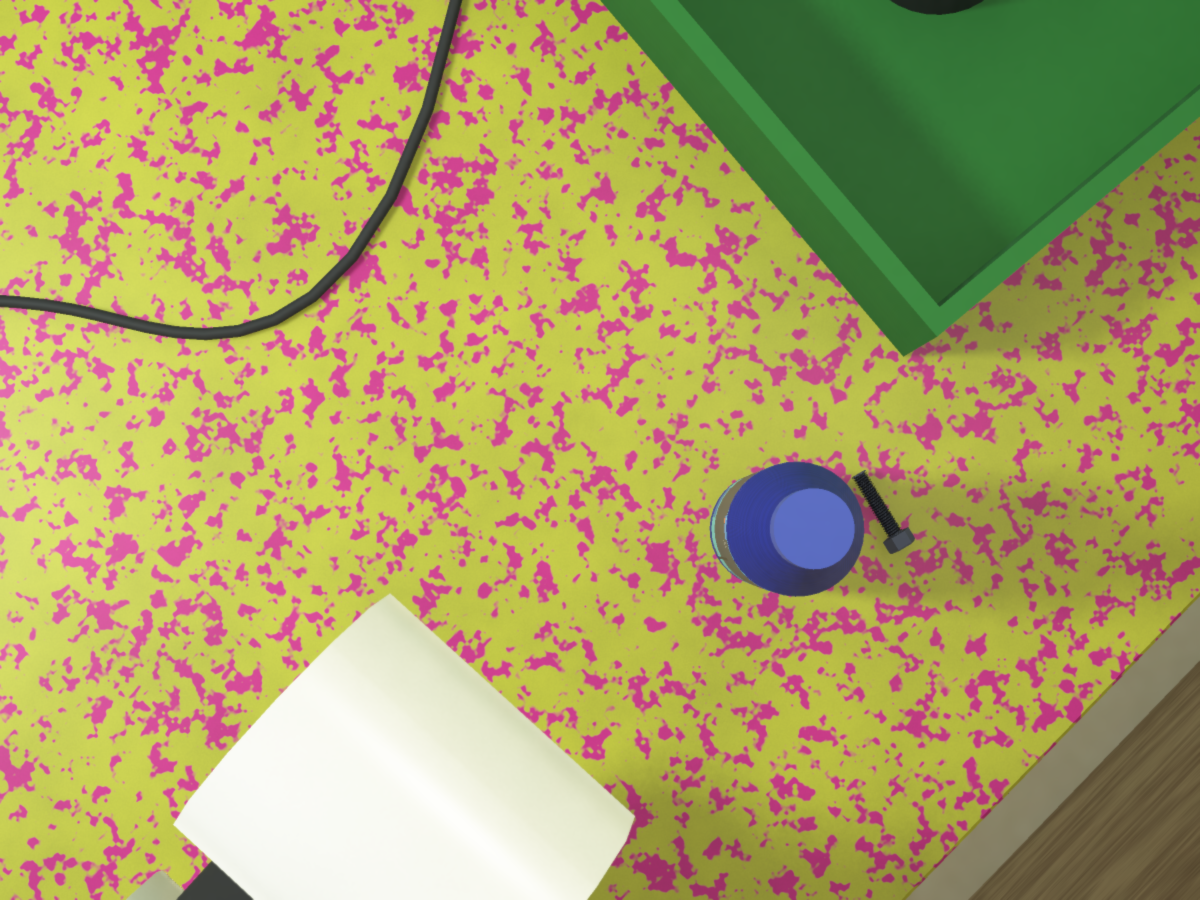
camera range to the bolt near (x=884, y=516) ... 0.71 meters
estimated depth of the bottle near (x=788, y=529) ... 0.56 meters
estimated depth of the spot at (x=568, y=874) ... 0.30 meters
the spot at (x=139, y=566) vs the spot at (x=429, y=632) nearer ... the spot at (x=429, y=632)
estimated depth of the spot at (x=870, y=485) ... 0.72 meters
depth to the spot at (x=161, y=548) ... 0.72 meters
